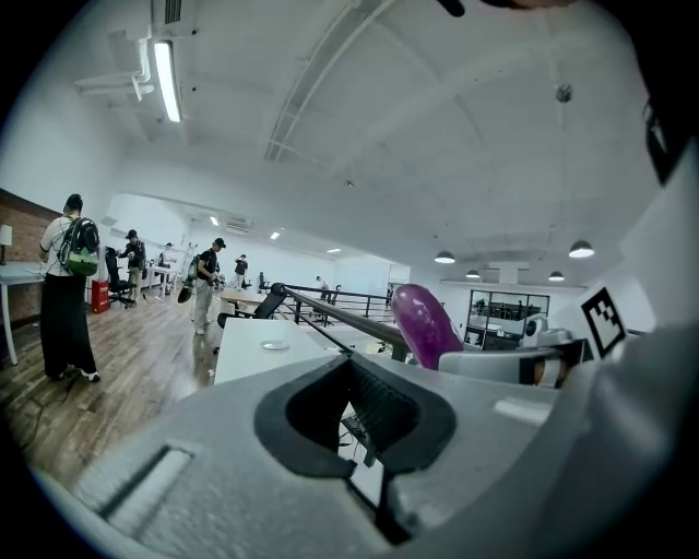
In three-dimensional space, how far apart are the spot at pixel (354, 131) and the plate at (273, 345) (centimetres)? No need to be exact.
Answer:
~314 cm
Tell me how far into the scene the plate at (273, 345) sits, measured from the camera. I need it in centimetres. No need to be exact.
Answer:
~90 cm
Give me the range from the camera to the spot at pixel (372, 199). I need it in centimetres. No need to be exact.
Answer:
~404 cm
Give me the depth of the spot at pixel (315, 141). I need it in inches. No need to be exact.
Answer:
~94 in
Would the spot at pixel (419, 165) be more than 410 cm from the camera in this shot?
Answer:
No
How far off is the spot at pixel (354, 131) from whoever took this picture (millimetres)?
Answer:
~2172 mm
